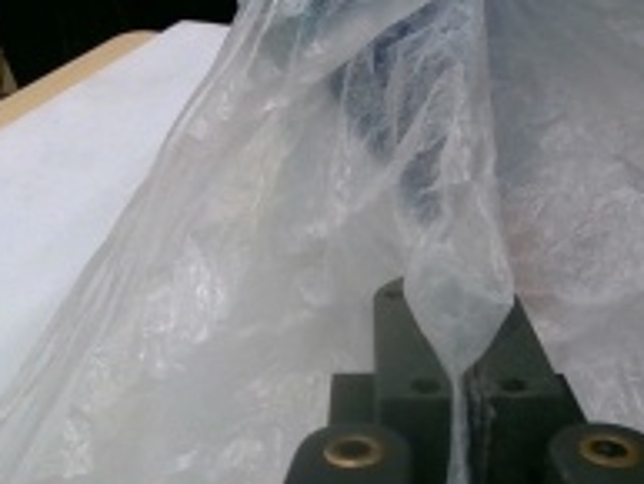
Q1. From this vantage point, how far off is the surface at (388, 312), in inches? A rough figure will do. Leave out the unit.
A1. 4

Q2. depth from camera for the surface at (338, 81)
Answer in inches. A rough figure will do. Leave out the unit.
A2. 6

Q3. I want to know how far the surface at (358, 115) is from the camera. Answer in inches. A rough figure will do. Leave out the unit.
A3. 6

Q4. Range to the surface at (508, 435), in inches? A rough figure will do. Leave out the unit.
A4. 3

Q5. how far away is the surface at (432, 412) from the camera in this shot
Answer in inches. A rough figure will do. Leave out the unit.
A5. 3

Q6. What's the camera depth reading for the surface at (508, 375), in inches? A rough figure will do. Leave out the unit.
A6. 3

